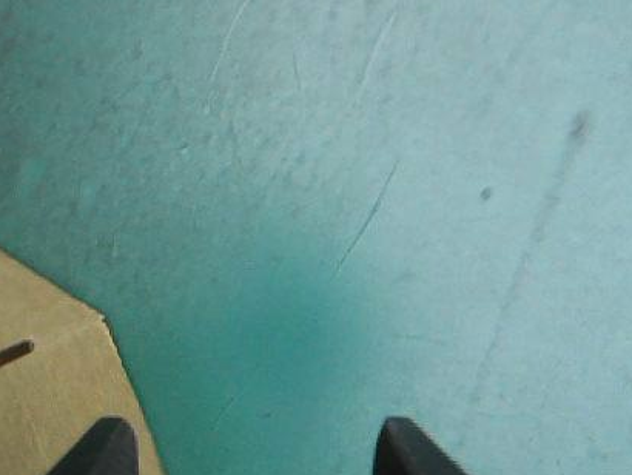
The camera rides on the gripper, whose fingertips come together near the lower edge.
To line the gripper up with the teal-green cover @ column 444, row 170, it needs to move 7 centimeters right.
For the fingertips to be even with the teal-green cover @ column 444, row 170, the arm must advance 15 centimeters.
